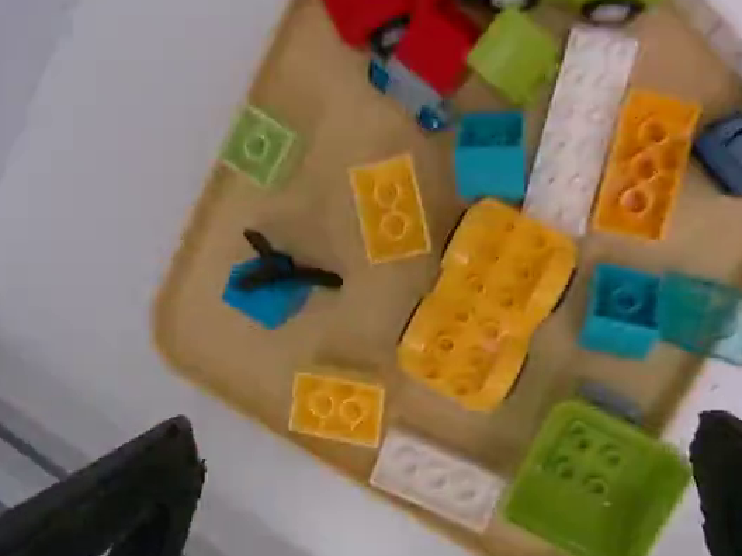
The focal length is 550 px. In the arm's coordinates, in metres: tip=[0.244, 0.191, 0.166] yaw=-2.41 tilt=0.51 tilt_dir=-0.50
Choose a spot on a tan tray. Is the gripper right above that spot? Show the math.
Tan tray: pixel (322, 337)
Spot straight below the gripper: (513, 325)
Gap right in the picture ≈ -0.108 m
Gap up in the picture ≈ -0.012 m
Picture right, in the arm's axes = (cos(yaw), sin(yaw)) = (cos(-2.41), sin(-2.41)) = (-0.744, -0.668)
Picture up, in the arm's axes = (-sin(yaw), cos(yaw)) = (0.668, -0.744)
Move = gap right · picture right + gap up · picture up = -0.108 · (-0.744, -0.668) + (-0.012) · (0.668, -0.744) = (0.072, 0.081) m
Goal = tip + move = (0.244, 0.191) + (0.072, 0.081) = (0.316, 0.272) m
Length of the move = √(0.072² + 0.081²) = 0.108 m
Lined up (within 0.02 m)? 0.108 ≥ 0.02, so no
